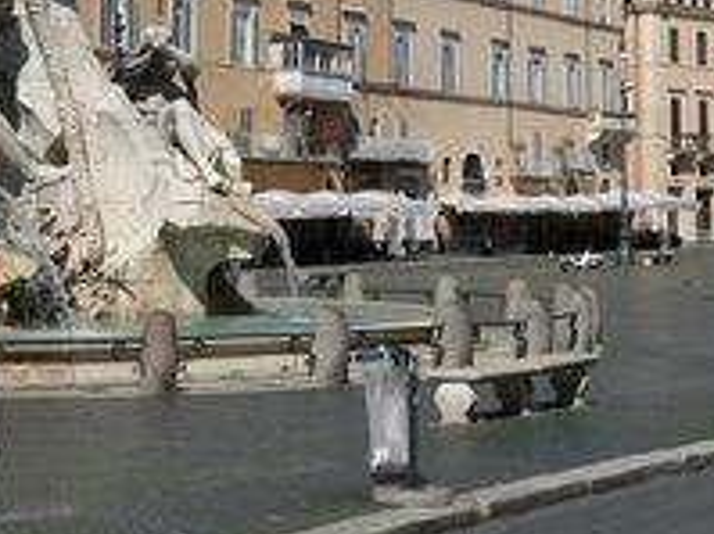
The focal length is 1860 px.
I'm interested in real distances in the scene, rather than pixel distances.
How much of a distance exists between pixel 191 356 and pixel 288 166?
46.4 meters

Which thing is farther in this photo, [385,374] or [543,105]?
[543,105]

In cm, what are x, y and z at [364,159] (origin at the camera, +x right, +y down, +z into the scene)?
(24, -378, 6542)

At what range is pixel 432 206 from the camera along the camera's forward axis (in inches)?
2428

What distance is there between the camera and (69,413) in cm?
1379

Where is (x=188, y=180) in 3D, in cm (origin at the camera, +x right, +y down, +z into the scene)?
(-175, -90, 1930)

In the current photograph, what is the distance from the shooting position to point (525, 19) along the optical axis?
76.6m

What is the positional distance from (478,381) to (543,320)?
196 inches

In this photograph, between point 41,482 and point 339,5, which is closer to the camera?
point 41,482

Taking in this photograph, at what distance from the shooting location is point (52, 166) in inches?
736

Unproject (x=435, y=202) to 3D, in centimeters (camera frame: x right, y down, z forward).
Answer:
(267, -220, 6356)

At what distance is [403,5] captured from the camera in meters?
69.5

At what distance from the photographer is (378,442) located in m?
9.76

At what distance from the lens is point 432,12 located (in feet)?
233

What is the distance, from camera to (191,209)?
62.6 ft

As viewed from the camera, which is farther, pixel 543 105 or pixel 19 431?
pixel 543 105

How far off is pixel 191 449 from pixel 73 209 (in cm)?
734

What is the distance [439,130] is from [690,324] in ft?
143

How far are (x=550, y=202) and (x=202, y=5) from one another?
1766cm

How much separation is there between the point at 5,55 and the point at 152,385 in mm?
5394

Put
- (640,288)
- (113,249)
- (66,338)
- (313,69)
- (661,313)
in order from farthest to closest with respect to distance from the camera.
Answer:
(313,69), (640,288), (661,313), (113,249), (66,338)

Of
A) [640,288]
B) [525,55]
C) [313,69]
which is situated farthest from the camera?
[525,55]

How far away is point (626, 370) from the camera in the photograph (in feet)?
63.0
